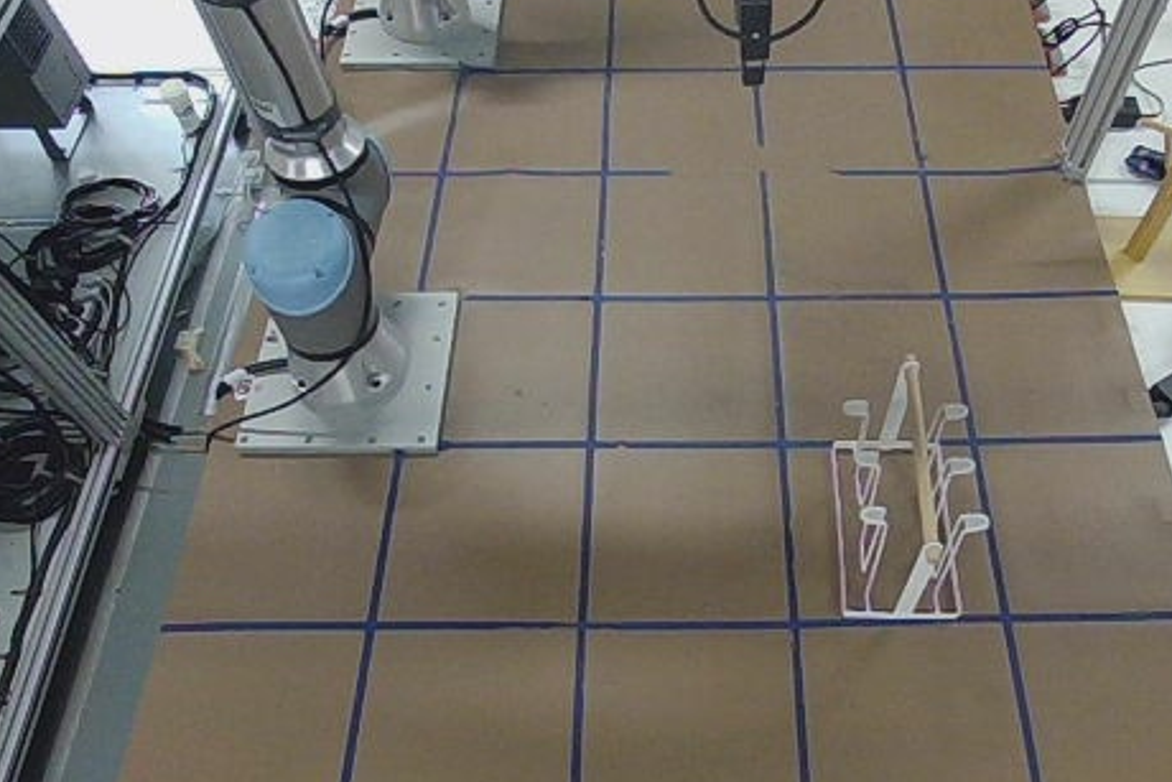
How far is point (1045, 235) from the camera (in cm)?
135.0
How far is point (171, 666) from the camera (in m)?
1.040
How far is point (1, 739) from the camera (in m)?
1.659
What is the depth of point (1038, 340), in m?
1.258
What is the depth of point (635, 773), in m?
0.983
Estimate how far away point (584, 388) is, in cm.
122.2
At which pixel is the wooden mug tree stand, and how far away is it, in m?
(1160, 261), 1.409 m
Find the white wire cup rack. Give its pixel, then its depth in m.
(903, 548), 1.105 m
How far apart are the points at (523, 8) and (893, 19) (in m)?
0.639
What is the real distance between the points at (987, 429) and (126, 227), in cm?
210.7
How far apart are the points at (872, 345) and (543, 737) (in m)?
0.664
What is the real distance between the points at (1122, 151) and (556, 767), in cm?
132.6
